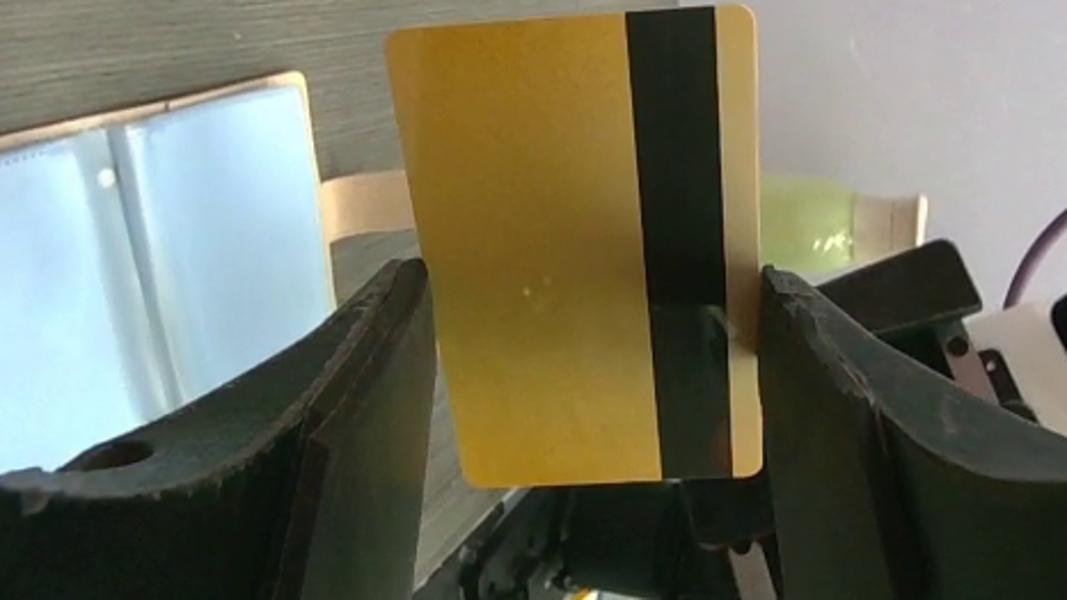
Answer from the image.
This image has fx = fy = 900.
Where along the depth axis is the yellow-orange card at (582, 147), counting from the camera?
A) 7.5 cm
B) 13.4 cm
B
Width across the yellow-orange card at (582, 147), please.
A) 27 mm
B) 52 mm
B
